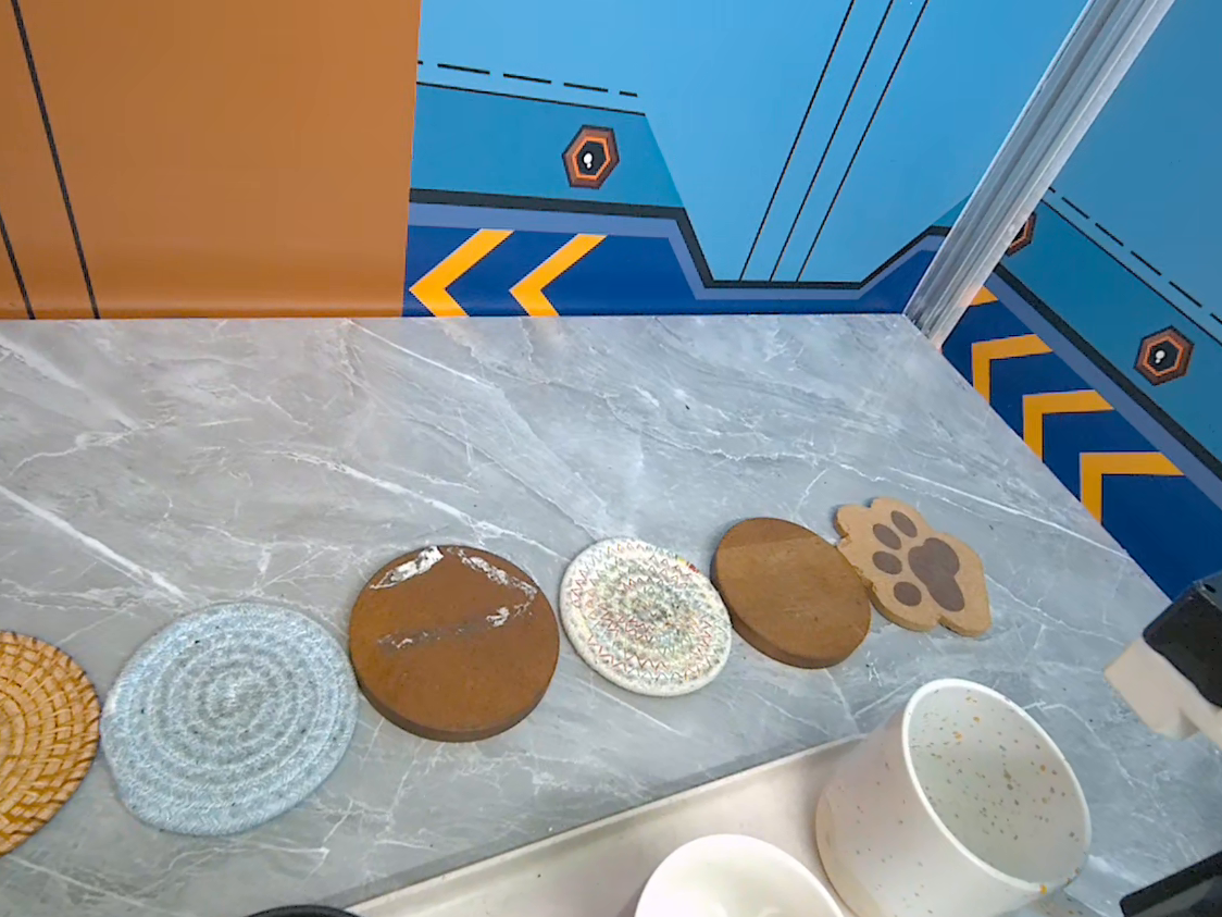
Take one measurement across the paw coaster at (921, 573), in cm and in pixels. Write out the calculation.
True size ≈ 12.9 cm
Edge pixels: (835, 519), (990, 624)
Apparent size = √((990 - 835)² + (624 - 519)²) = 187 px
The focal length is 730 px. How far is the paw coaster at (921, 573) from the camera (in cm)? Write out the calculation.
Distance = focal length · true size / apparent size = 730 · 12.9 / 187 = 50.4 cm
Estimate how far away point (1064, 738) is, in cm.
48.2
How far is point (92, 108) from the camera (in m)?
0.412
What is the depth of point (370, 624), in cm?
37.5
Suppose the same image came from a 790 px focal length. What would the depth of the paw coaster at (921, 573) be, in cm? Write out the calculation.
Distance = focal length · true size / apparent size = 790 · 12.9 / 187 = 54.5 cm
